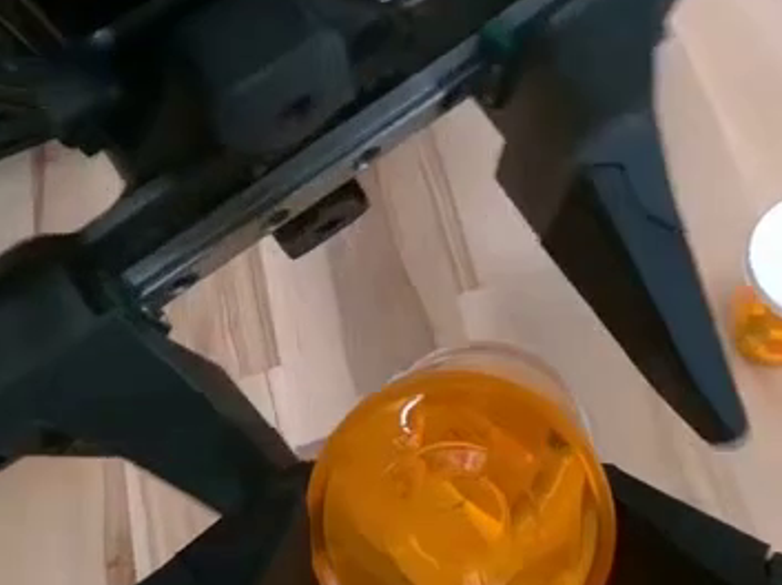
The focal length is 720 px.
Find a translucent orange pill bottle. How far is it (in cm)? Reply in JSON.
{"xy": [461, 510], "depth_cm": 9.2}
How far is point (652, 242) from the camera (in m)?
0.120
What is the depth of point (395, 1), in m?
0.121
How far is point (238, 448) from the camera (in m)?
0.118
